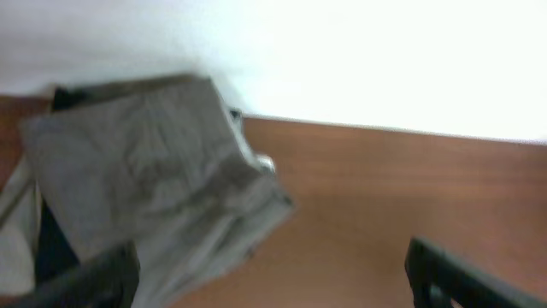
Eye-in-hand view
What is the forward (approach-axis) distance from the jaw tips to the grey cloth seen at x=152, y=178?
Answer:
0.260m
For alignment with the grey cloth seen at x=152, y=178, is a left correction of the hand required?
Answer:
yes
